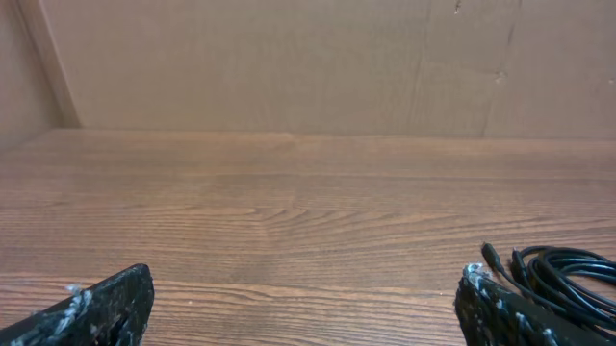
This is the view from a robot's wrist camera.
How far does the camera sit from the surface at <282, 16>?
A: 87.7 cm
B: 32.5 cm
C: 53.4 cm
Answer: C
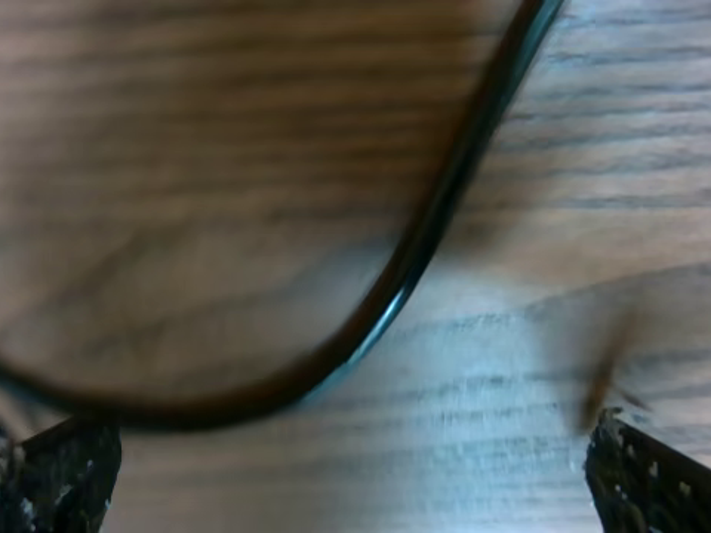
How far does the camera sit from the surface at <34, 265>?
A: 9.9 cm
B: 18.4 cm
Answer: A
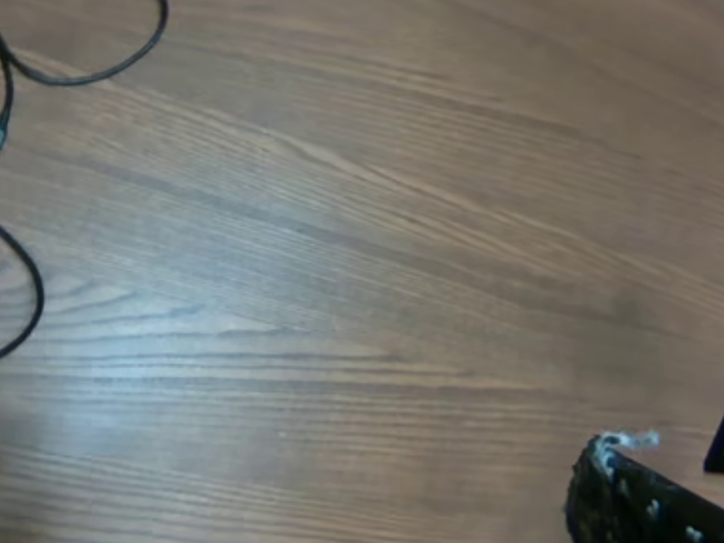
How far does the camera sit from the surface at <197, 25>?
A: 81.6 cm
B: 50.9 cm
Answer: B
